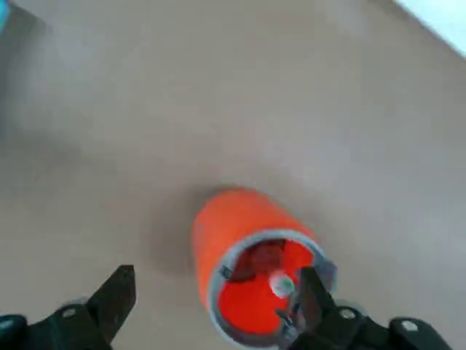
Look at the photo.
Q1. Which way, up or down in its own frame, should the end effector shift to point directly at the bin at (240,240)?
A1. down

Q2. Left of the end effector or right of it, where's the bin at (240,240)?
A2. right

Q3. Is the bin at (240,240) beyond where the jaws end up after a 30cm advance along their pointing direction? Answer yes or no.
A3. no

